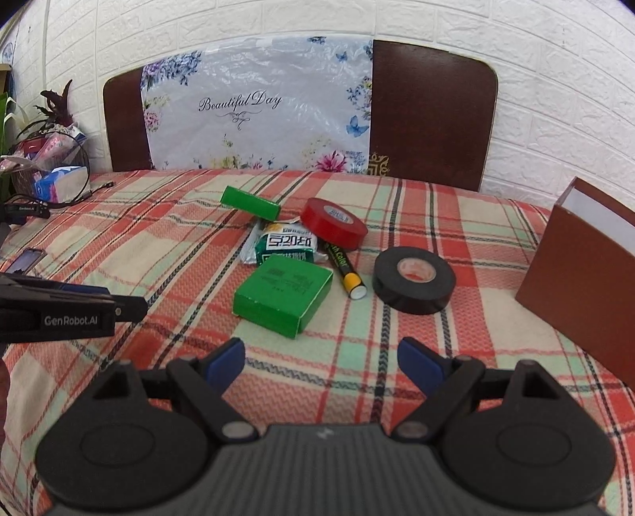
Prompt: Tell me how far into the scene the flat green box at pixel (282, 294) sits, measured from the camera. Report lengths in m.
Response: 0.221 m.

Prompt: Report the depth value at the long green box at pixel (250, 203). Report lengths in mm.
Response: 282 mm.

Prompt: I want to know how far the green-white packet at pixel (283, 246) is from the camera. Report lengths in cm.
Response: 26.8 cm.

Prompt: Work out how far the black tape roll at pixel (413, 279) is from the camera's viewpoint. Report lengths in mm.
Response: 244 mm.

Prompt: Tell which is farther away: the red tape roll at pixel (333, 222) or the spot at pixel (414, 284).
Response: The red tape roll at pixel (333, 222).

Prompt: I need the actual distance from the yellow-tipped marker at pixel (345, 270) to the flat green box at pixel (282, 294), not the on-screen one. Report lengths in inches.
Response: 2.6 in.

